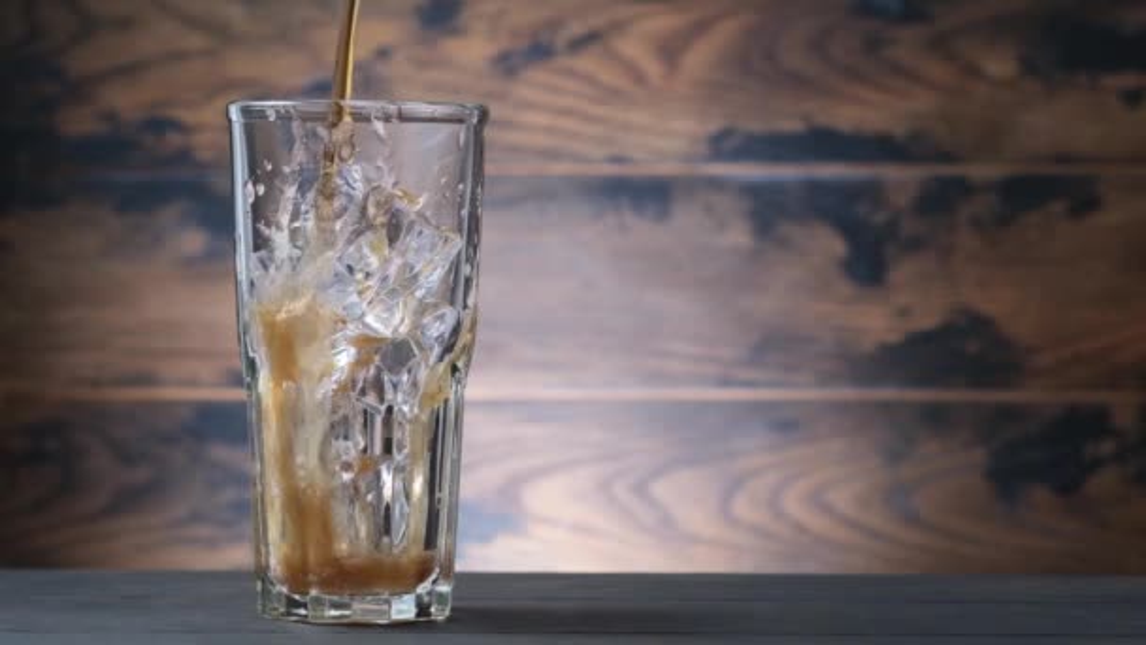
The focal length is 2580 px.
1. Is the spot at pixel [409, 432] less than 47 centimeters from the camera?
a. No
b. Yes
a. No
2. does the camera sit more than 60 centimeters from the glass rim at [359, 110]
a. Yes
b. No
a. Yes
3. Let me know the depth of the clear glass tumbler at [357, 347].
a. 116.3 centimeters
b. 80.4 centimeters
b. 80.4 centimeters
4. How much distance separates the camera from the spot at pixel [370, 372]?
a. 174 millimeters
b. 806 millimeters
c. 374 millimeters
b. 806 millimeters
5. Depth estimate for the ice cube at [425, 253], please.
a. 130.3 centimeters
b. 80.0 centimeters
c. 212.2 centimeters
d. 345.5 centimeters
b. 80.0 centimeters
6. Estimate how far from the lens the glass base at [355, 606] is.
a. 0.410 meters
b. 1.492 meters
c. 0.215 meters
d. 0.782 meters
d. 0.782 meters
